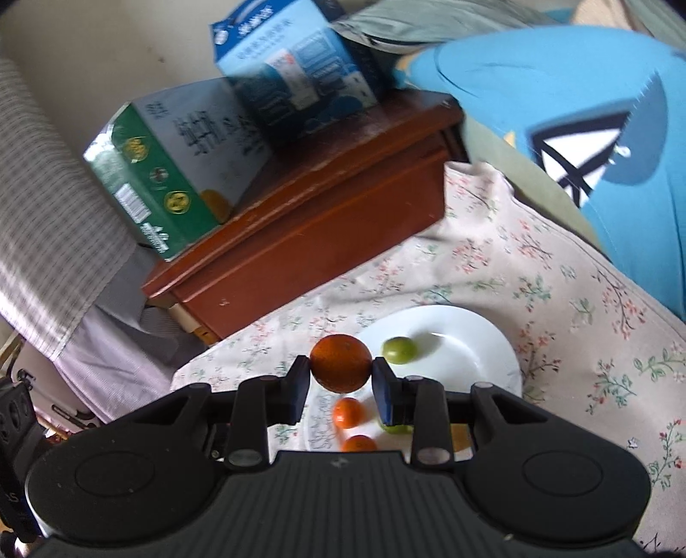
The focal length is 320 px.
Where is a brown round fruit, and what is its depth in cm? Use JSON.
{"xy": [360, 442], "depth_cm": 24.1}
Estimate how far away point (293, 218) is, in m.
0.387
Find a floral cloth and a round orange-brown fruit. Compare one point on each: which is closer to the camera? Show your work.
Floral cloth: at (601, 353), depth ~ 18.6 cm
Round orange-brown fruit: at (339, 361), depth ~ 13.9 cm
Depths: 13.9 < 18.6
Answer: round orange-brown fruit
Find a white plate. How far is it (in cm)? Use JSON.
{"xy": [463, 349], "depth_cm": 28.0}
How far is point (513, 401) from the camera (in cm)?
7.4
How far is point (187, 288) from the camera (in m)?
0.437
